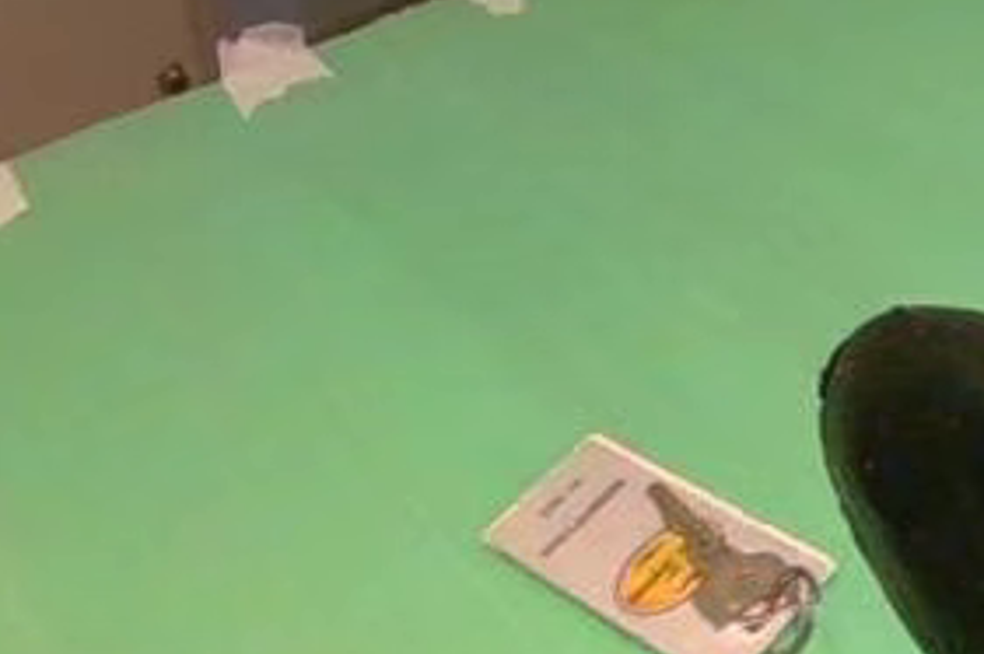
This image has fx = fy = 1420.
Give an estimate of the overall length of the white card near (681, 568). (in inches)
3.0 in.
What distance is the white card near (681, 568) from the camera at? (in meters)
0.368 m.
